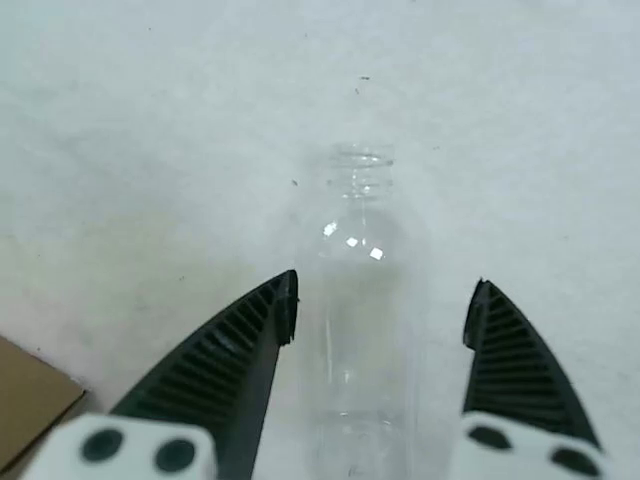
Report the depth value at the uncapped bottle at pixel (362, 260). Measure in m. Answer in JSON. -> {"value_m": 0.175}
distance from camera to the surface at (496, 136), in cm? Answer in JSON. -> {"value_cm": 16.1}
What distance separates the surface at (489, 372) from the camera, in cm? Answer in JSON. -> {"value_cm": 9.4}
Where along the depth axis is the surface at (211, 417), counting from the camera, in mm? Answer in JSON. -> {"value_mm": 86}
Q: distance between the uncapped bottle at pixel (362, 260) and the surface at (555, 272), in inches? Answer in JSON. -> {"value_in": 2.8}
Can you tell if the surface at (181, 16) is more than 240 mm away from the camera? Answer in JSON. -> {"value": false}
